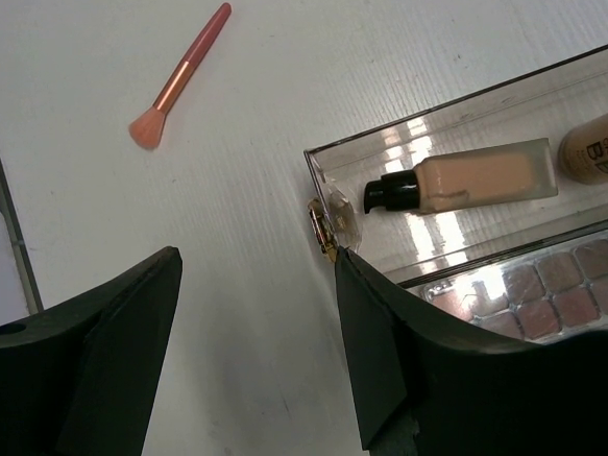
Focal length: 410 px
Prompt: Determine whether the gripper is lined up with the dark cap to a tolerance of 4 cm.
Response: Nope

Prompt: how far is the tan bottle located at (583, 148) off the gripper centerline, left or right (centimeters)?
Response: right by 17.1

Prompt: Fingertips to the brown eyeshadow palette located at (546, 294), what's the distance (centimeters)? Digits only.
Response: 19.2

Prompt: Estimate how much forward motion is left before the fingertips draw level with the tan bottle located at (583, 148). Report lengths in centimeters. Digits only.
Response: 8.2

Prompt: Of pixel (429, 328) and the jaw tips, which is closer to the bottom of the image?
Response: Pixel (429, 328)

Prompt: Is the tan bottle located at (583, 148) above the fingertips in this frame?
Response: Yep

